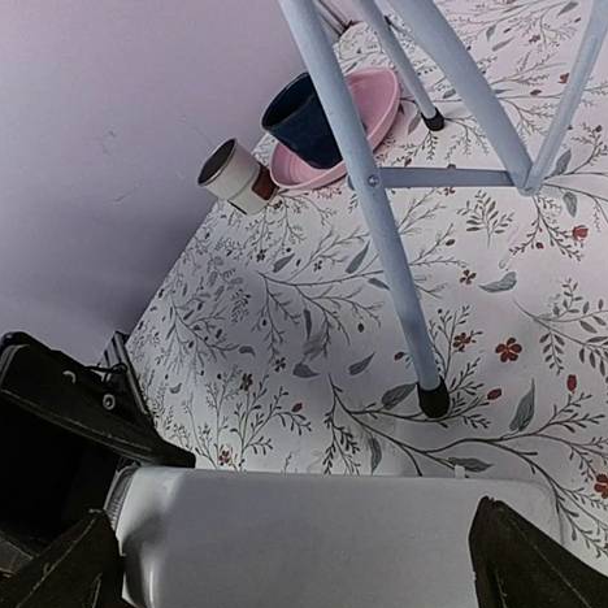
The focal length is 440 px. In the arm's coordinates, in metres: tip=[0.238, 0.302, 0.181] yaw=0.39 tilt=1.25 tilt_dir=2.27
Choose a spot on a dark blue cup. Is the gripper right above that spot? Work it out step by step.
Dark blue cup: at (294, 120)
Where the gripper would land: (343, 542)
Offset right in the picture ≈ -0.065 m
Offset up in the picture ≈ 0.404 m
Picture right, in the arm's axes = (cos(yaw), sin(yaw)) = (cos(0.39), sin(0.39)) = (0.925, 0.380)
Picture up, in the arm's axes = (-sin(yaw), cos(yaw)) = (-0.380, 0.925)
Move = offset right * picture right + offset up * picture up = -0.065 * (0.925, 0.380) + 0.404 * (-0.380, 0.925) = (-0.214, 0.349) m
Goal = tip + move = (0.238, 0.302) + (-0.214, 0.349) = (0.024, 0.651) m
Length of the move = sqrt((-0.214)^2 + 0.349^2) = 0.409 m
Lined up (within 0.02 m)? 0.409 >= 0.02, so no
